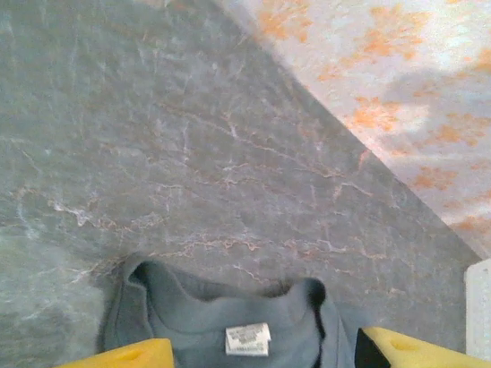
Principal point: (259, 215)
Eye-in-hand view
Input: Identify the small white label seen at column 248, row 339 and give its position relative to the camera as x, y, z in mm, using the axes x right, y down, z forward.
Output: (-6, 76, 217)
